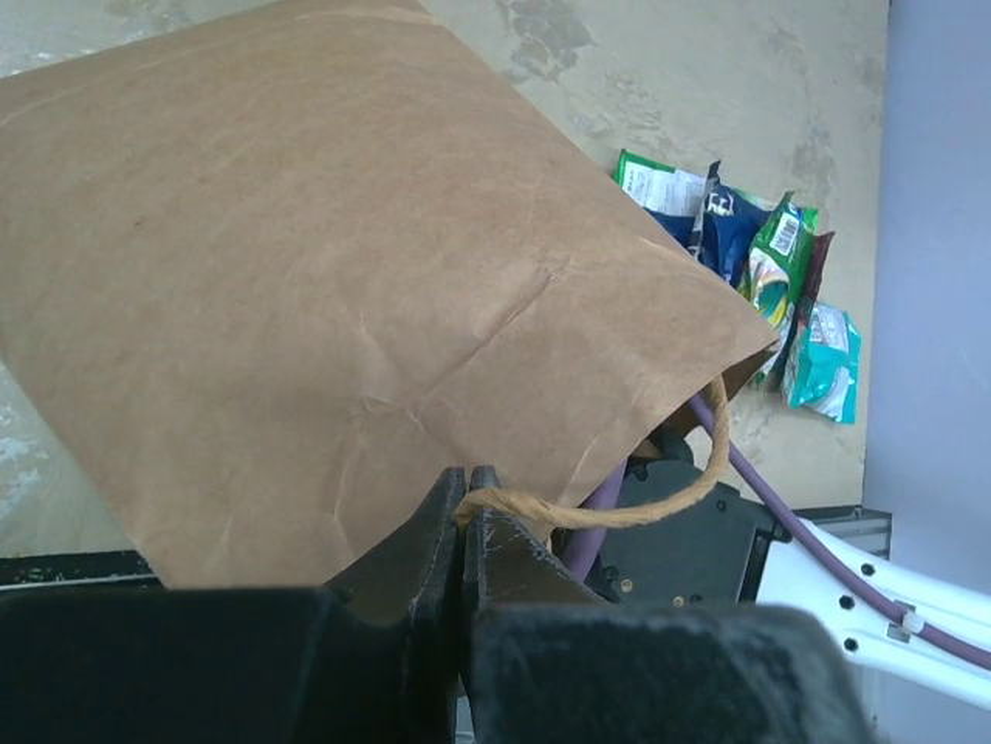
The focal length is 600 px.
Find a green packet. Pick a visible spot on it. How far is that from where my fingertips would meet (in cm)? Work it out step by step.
Where the fingertips would meet: at (469, 478), depth ≈ 14.8 cm
Green packet: at (824, 357), depth ≈ 63.8 cm
Ahead = object depth - fingertip depth = 63.8 - 14.8 = 49.0 cm
Right of the fingertips ≈ 35.1 cm
Down from the fingertips ≈ -4.6 cm
Distance = sqrt(ahead^2 + right^2 + down^2) = sqrt(49.0^2 + 35.1^2 + (-4.6)^2) = 60.4 cm
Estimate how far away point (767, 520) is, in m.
0.28
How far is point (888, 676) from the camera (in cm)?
77.6
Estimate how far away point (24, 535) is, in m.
0.34
